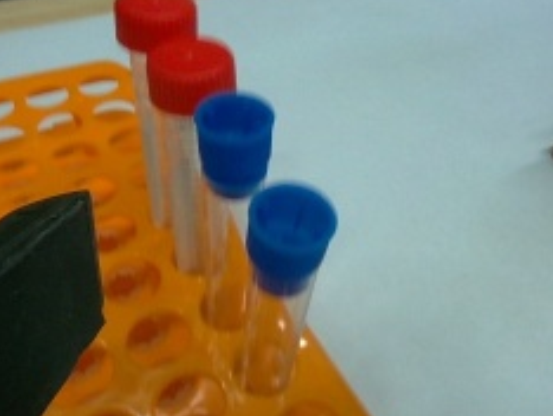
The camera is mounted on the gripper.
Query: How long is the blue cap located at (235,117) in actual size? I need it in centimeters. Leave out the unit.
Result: 2.2
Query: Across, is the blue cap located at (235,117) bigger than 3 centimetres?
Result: No.
